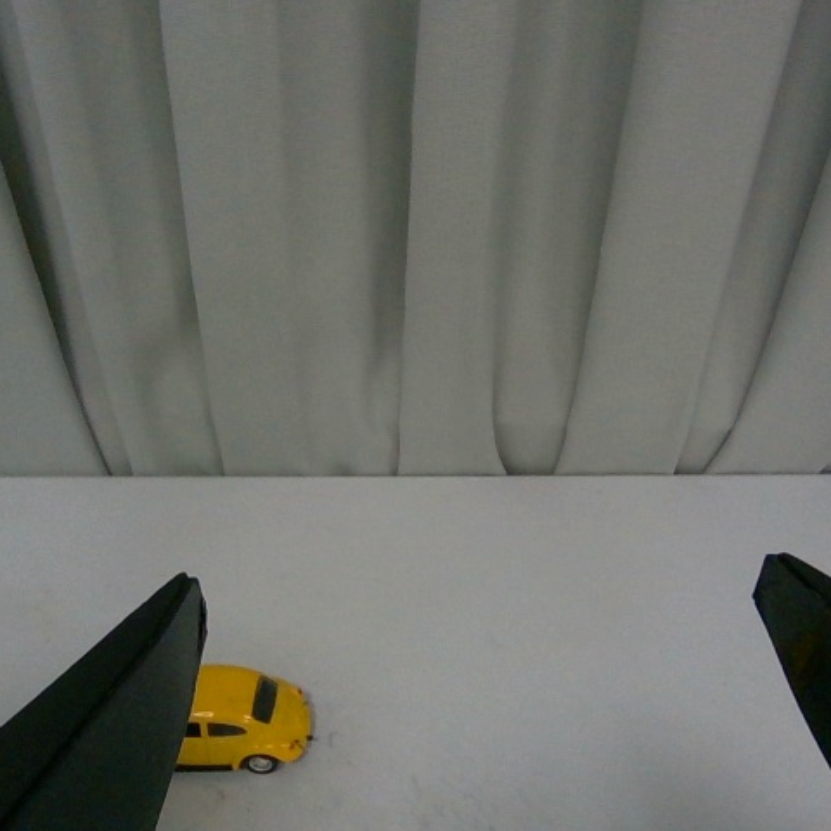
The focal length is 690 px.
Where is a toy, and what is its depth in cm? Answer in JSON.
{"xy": [248, 717], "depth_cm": 33.0}
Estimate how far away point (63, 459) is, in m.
0.562
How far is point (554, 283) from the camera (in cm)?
46.4
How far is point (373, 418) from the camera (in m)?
0.529
